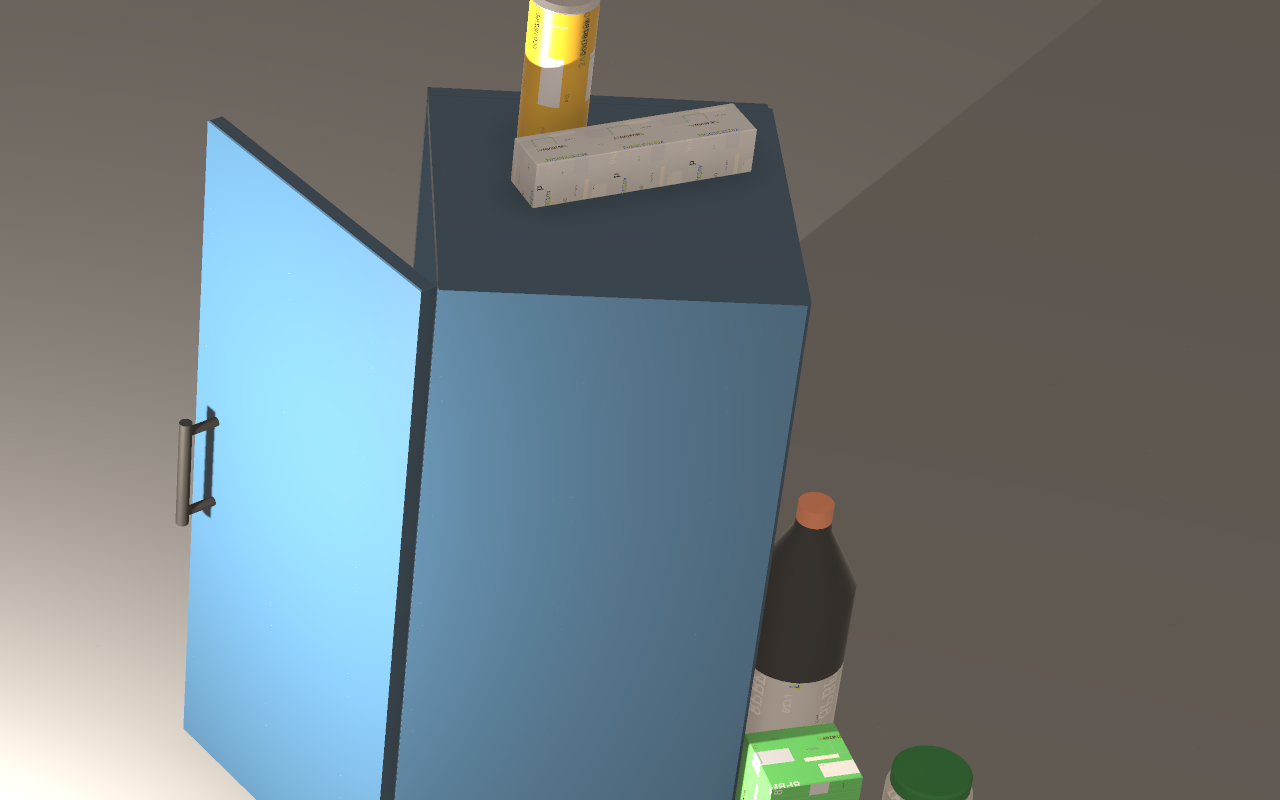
**I want to know how far the surface at (x=746, y=491) is from the camera.**
2.81 meters

**Is the box seen at (x=632, y=155) more distant from the camera than 1 meter? Return a boolean.**
true

**The surface at (x=584, y=149) — depth?**
2.79 meters

**the depth at the surface at (x=462, y=390)?**
2.74 meters

**Give the 3D distance separating the box seen at (x=632, y=155) and the surface at (x=576, y=57).**
0.09 meters

**How far does the camera sit from the surface at (x=1157, y=520)?**
3.60 meters

**Compute the depth of the surface at (x=1044, y=13) in camera coordinates.**
4.42 meters

